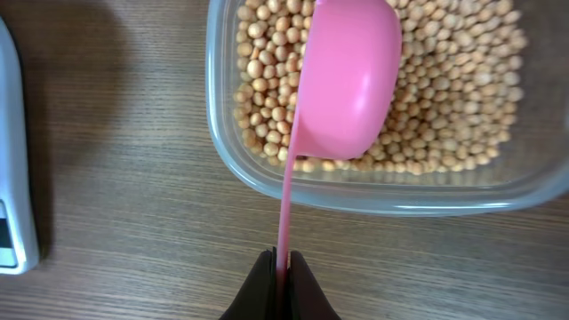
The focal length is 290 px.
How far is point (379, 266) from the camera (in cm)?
19.6
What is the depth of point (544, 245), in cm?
18.3
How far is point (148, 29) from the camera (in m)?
0.199
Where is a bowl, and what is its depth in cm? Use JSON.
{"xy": [524, 178], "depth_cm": 11.9}
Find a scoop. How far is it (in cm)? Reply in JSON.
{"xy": [352, 54], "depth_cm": 10.6}
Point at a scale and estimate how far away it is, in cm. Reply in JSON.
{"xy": [19, 241], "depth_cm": 20.7}
